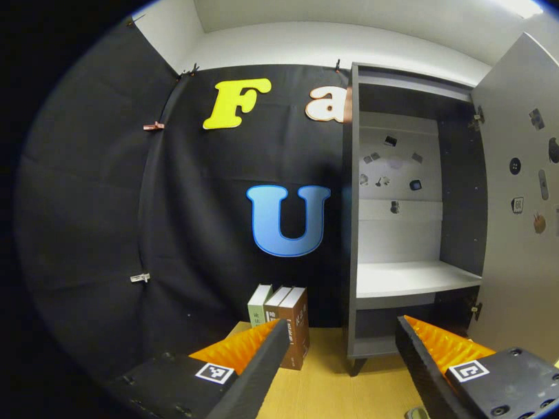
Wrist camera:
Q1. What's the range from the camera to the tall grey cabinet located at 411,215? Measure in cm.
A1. 66.6 cm

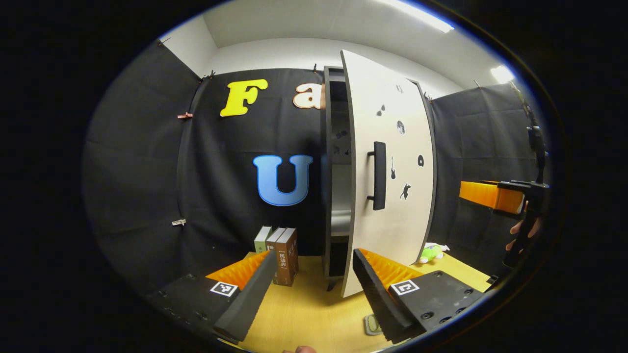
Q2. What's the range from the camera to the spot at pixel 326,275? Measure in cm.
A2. 43.9 cm

